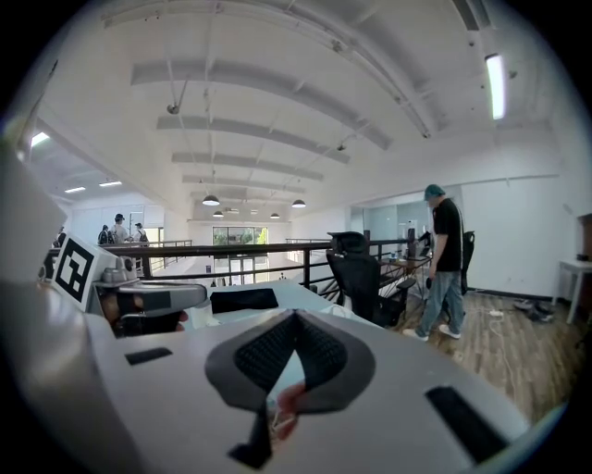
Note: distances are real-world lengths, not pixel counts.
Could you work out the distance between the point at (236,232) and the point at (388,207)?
6.28 meters
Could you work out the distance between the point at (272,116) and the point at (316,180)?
3.18 meters
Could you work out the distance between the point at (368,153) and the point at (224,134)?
4.15 meters
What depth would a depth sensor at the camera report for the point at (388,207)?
4.55 meters
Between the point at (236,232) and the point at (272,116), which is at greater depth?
the point at (236,232)
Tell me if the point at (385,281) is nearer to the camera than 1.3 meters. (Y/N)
N
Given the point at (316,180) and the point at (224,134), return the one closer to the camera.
the point at (224,134)
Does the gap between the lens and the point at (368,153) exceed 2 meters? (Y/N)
Y
